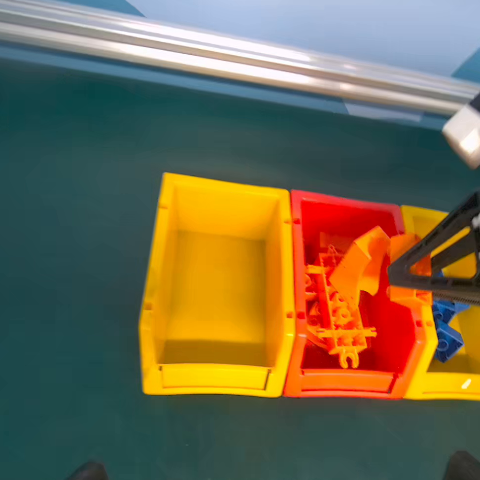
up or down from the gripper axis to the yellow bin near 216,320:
Down.
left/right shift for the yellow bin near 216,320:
Left: 5 cm.
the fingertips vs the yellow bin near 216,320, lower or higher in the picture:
Lower.
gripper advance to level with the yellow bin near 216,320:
22 cm.
